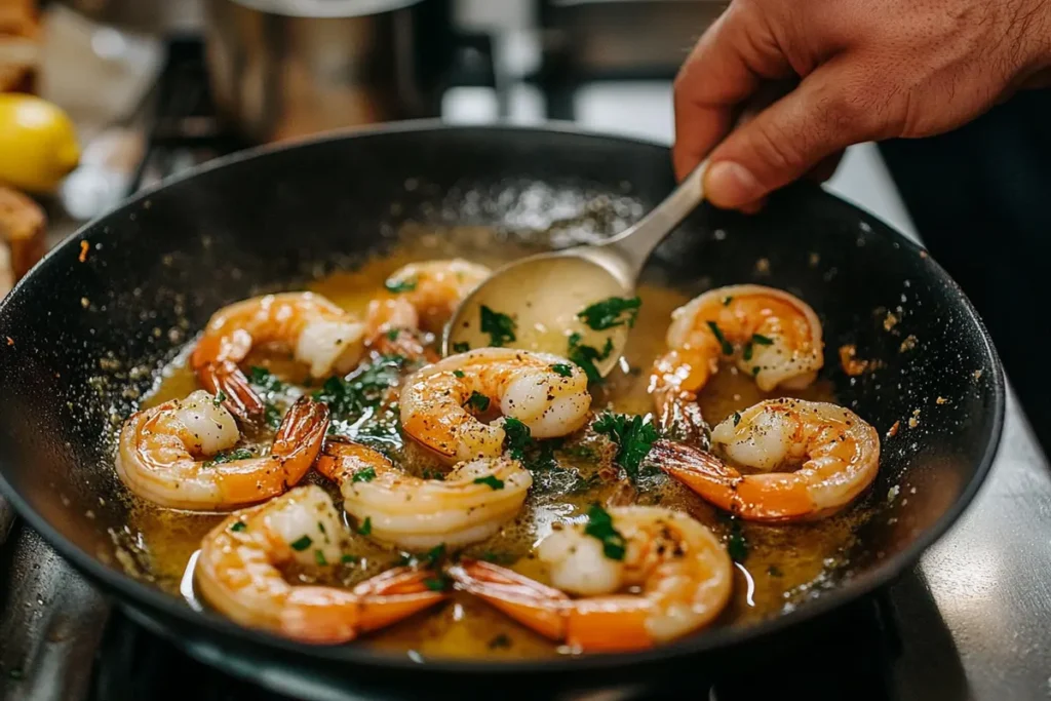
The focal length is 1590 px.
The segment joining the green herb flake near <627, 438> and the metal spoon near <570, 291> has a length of 3 inches.
